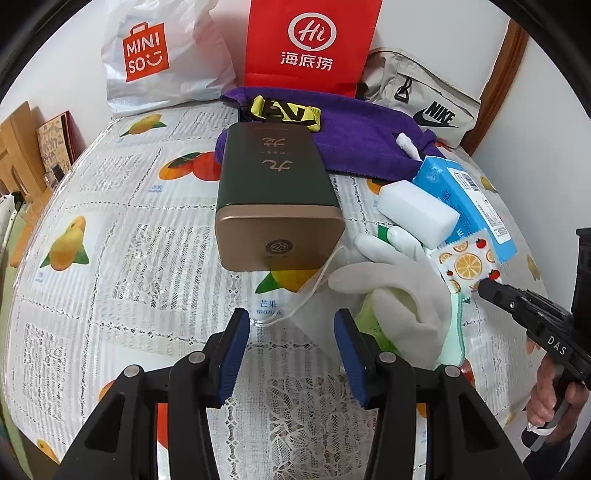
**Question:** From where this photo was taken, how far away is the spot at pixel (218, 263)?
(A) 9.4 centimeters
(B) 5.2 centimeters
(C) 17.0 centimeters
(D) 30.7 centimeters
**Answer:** C

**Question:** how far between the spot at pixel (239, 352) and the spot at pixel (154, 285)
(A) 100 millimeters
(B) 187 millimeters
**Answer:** A

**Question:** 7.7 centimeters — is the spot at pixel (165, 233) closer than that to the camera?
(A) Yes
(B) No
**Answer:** B

